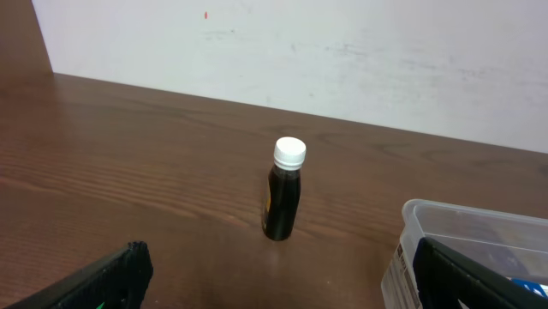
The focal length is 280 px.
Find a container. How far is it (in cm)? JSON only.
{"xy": [501, 239], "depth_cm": 24.8}
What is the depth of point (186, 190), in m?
0.36
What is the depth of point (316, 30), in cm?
53.0
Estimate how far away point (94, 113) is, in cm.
50.0
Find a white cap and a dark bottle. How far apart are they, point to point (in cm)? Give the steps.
White cap: pixel (289, 150), depth ~ 25.9 cm
Dark bottle: pixel (282, 196), depth ~ 27.6 cm
Gap in the image plane ~ 4.5 cm
Depth gap = 27.6 - 25.9 = 1.7 cm
Distance = sqrt(gap in the image plane**2 + depth gap**2) = sqrt(4.5**2 + 1.7**2) = 4.8 cm
